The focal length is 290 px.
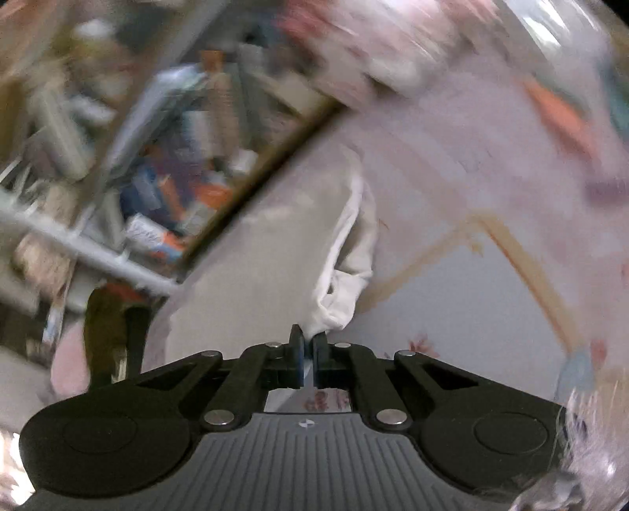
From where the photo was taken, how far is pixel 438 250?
0.188m

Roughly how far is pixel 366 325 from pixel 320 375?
4.85 inches

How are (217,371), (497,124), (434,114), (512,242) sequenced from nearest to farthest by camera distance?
1. (217,371)
2. (512,242)
3. (497,124)
4. (434,114)

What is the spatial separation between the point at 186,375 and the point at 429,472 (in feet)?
0.225

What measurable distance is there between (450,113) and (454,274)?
5.84 inches

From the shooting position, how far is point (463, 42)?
218 millimetres

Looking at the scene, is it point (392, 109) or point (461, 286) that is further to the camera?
point (392, 109)

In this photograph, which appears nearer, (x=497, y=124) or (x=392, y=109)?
(x=497, y=124)

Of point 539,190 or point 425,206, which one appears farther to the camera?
point 425,206

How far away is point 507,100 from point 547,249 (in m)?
0.134

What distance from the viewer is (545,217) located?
0.446ft

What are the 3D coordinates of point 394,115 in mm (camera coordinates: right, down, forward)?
(91, -148, 261)

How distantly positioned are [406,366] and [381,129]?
255 millimetres

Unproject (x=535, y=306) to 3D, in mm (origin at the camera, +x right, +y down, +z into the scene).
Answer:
(132, 24, 128)

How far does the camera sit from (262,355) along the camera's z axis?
0.289 feet

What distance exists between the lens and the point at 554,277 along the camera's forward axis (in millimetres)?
123

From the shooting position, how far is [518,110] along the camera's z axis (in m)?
0.162

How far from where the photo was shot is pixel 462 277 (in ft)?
0.554

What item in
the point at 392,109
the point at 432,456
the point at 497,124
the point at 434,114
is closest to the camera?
the point at 432,456

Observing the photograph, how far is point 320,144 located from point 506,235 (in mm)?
245

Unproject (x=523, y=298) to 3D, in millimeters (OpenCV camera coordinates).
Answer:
(127, 21, 135)

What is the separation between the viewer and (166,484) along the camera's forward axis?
0.118ft

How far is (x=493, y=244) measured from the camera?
160mm
